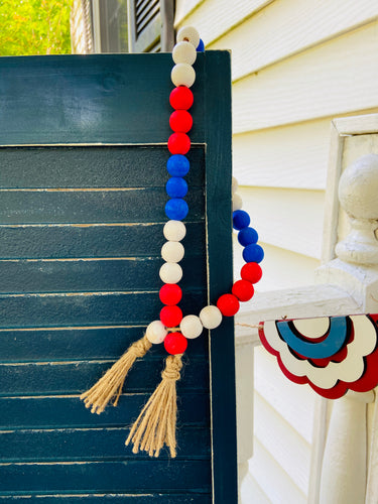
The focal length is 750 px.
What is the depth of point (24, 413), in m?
0.669
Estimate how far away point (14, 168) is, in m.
0.641
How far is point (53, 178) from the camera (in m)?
0.640
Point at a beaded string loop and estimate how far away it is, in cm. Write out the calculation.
Position in the image: (179, 214)
Edges: (185, 29), (198, 335)
Apparent span = sqrt((198 - 185)^2 + (335 - 29)^2) = 306 px
True span ≈ 25.8 cm
Distance from the camera = focal length * true span / apparent span = 750 * 25.8 / 306 = 63.2 cm
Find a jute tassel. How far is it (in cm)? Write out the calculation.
Position in the image: (158, 414)
Edges: (148, 454), (177, 355)
Apparent span = sqrt((177 - 148)^2 + (454 - 355)^2) = 103 px
True span ≈ 8.9 cm
Distance from the camera = focal length * true span / apparent span = 750 * 8.9 / 103 = 64.8 cm
